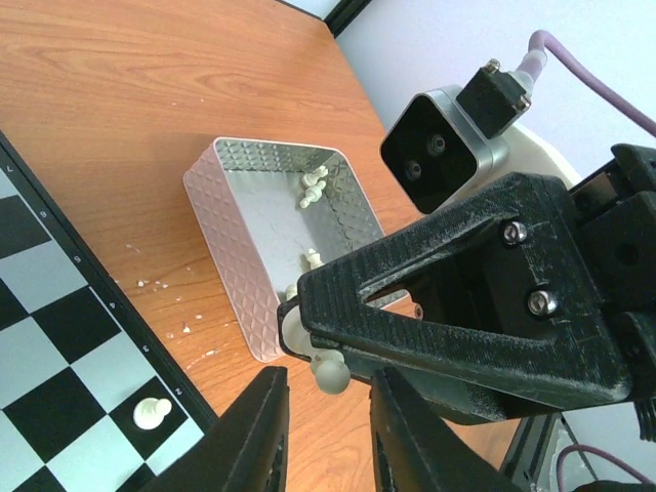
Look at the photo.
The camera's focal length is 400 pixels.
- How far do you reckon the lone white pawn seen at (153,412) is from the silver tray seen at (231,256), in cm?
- Straight line: 12 cm.
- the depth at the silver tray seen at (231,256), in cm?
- I'd say 30 cm.
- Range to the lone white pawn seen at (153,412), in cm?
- 21 cm or so.
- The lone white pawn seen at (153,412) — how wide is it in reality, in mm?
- My estimate is 17 mm.
